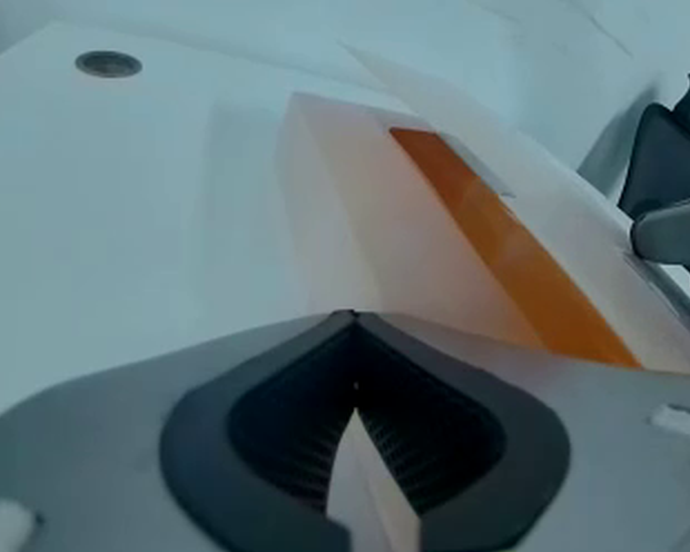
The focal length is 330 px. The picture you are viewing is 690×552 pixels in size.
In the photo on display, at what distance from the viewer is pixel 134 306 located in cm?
15.5

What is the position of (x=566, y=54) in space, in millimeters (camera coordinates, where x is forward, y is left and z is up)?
(536, -498, 444)

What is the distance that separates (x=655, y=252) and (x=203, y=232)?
248 millimetres

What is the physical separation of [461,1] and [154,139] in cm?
50.5

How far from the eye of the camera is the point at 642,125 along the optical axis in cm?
70.6

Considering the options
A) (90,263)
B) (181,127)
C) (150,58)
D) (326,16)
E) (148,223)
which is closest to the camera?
(90,263)

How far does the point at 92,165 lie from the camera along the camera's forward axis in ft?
0.602

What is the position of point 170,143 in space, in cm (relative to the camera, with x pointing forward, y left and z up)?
(22.8, 13.7, 9.3)

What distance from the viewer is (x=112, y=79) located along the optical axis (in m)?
0.240

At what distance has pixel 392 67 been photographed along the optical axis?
463 millimetres

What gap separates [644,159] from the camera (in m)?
0.747

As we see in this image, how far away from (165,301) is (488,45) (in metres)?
0.628

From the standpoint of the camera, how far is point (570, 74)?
1.918ft

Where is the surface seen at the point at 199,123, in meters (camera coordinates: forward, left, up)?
(0.257, 0.130, 0.125)

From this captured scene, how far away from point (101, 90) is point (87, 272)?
193mm

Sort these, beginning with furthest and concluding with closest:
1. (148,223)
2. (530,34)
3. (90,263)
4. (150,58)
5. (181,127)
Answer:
(530,34), (150,58), (181,127), (148,223), (90,263)

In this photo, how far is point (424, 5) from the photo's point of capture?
15.24 inches

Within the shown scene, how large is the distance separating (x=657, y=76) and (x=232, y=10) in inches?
49.19

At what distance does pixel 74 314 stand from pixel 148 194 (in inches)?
3.55

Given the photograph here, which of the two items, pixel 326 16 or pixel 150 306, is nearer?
pixel 150 306

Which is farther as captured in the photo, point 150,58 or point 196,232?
point 150,58

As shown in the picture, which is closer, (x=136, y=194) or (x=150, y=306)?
(x=150, y=306)

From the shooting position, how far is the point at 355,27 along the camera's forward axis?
39.1 cm
